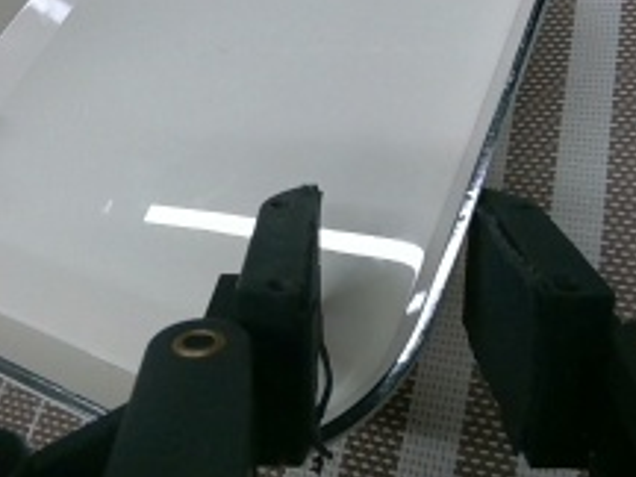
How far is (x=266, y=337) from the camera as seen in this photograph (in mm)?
72

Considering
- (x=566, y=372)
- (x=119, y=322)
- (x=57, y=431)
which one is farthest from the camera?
(x=57, y=431)

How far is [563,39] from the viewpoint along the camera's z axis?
6.27 inches

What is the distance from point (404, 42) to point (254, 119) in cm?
3.6

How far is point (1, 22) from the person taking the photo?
173mm

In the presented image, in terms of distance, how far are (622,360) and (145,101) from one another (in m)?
0.122

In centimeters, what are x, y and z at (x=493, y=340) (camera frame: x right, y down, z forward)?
(2.3, 1.3, 8.4)

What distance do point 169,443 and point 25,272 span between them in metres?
0.089

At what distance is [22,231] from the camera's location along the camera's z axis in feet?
0.454

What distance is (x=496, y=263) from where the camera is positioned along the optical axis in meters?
0.082

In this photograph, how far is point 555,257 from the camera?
76 millimetres

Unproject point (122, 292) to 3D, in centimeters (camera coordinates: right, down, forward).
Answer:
(-3.7, 1.0, 12.2)

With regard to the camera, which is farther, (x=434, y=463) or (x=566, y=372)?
(x=434, y=463)

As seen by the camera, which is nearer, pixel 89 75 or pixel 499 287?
pixel 499 287

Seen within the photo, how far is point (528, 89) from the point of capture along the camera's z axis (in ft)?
0.512

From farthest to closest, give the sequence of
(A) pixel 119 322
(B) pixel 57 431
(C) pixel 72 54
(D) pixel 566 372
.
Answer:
(C) pixel 72 54 → (B) pixel 57 431 → (A) pixel 119 322 → (D) pixel 566 372

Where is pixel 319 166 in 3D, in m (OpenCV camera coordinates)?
(0.000, -0.014, 0.119)

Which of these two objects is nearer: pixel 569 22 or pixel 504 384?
pixel 504 384

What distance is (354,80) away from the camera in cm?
13.1

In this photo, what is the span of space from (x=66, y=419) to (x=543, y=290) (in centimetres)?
11.5

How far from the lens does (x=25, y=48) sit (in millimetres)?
171

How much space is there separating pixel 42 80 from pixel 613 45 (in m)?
0.146

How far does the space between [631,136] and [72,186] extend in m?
0.128
